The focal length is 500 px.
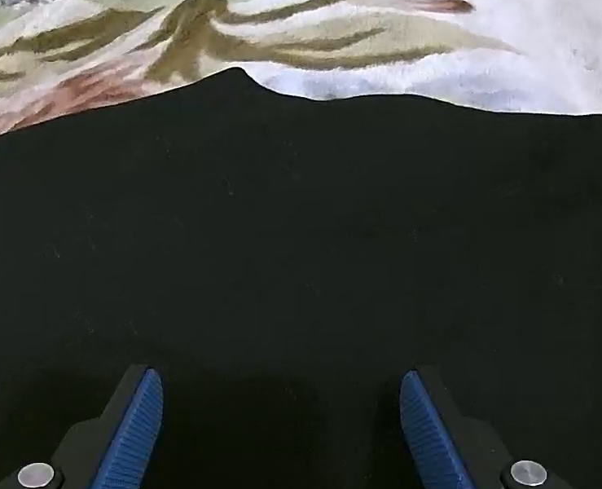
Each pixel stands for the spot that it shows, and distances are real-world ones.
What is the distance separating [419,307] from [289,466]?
0.193 feet

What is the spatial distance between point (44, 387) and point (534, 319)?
149mm

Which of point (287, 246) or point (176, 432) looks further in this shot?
point (287, 246)

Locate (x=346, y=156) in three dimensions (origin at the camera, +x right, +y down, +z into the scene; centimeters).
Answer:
(1.8, -3.4, 19.2)

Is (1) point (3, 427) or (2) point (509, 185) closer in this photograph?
(1) point (3, 427)

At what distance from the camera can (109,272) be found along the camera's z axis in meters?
0.17

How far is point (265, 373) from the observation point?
136 mm

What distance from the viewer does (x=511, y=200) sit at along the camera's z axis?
6.37 inches

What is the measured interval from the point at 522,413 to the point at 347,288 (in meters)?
0.07

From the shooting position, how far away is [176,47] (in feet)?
1.16

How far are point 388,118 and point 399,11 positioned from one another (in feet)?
0.48

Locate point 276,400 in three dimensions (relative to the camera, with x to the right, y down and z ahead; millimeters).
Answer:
(-6, 42, 130)

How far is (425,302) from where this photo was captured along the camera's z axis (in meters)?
0.14

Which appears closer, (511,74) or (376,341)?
(376,341)

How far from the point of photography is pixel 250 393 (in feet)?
0.43

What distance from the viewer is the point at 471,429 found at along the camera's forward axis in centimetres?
8.8

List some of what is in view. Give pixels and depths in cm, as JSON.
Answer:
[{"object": "flowered fleece blanket", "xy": [484, 36], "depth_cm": 28.0}, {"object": "black pants", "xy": [283, 257], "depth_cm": 16.5}]

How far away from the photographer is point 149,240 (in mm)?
176
